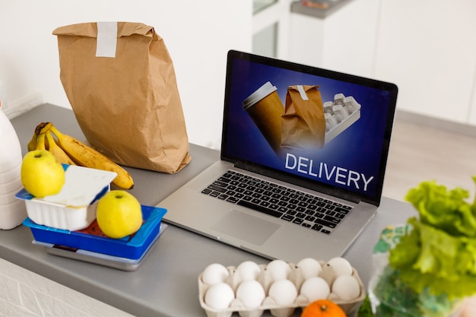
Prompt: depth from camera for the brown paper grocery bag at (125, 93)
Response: Roughly 1.69 m

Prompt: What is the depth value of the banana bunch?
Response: Roughly 1.70 m

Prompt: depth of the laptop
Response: Roughly 1.70 m

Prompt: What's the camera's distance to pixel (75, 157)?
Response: Roughly 1.70 m

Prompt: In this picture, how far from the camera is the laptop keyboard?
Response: Roughly 1.66 m

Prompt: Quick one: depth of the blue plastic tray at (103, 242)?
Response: Roughly 1.50 m

